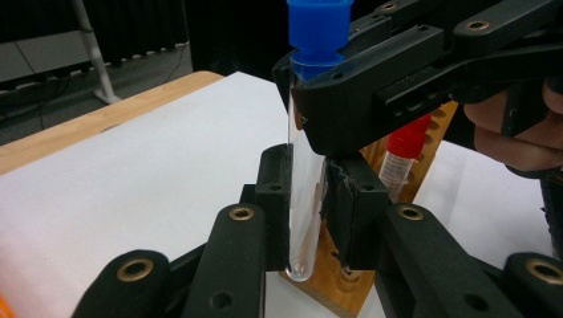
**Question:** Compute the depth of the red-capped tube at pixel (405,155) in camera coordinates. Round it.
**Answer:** Around 17 centimetres.

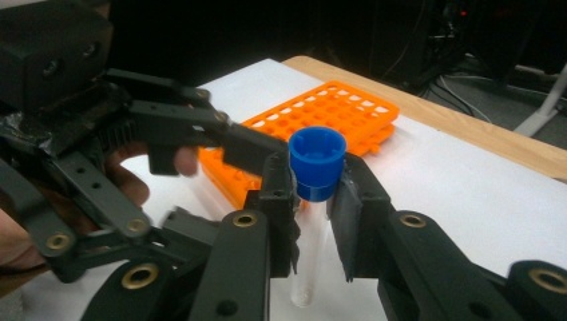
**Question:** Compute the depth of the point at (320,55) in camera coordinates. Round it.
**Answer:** Around 166 centimetres.

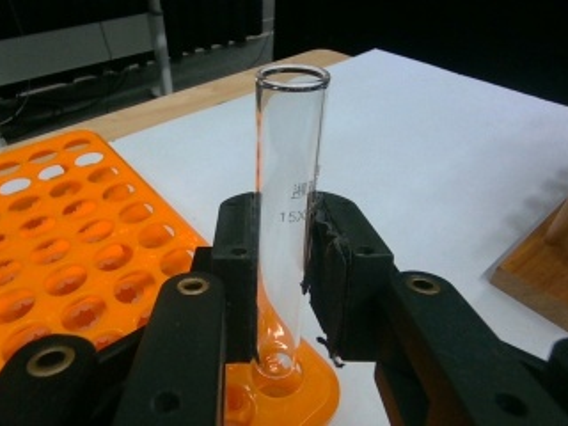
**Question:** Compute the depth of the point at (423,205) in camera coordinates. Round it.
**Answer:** Around 30 centimetres.

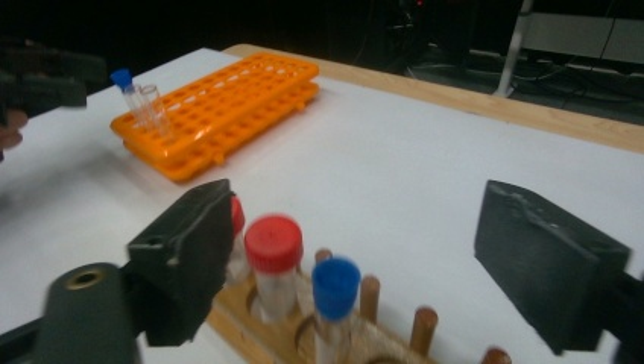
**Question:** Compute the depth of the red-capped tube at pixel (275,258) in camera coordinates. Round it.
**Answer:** Around 11 centimetres.

